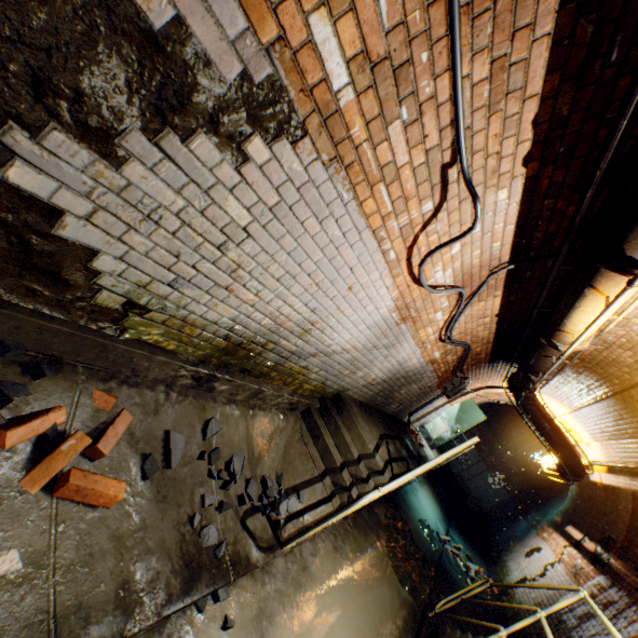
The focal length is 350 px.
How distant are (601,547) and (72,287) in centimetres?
1073

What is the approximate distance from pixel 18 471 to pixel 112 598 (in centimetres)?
82

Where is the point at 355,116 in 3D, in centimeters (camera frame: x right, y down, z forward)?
(18, -98, 167)

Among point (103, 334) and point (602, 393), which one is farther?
point (602, 393)

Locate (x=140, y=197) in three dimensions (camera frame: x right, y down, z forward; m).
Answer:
(-0.79, -0.54, 1.55)

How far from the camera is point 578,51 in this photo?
1.67 m

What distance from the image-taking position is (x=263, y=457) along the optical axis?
363 centimetres

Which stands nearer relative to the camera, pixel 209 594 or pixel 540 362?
pixel 209 594

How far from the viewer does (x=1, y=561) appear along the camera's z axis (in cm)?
148

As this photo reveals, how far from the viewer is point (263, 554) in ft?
9.73

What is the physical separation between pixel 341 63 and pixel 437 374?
20.9ft

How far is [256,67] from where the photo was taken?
1318 mm

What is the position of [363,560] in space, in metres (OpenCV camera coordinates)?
(0.62, 3.37, 4.78)

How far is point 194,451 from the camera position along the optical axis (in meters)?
2.75

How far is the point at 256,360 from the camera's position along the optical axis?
3.20 meters

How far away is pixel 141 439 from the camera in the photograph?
7.64 feet

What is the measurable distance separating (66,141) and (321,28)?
1.03 metres

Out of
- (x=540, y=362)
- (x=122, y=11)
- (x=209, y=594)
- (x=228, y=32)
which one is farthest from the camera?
(x=540, y=362)

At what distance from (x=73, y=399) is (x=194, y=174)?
143 cm

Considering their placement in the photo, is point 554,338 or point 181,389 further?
point 554,338

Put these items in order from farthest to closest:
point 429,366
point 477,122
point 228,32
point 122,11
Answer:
point 429,366 → point 477,122 → point 228,32 → point 122,11

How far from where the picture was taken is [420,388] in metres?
7.35

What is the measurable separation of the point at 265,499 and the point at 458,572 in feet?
25.6
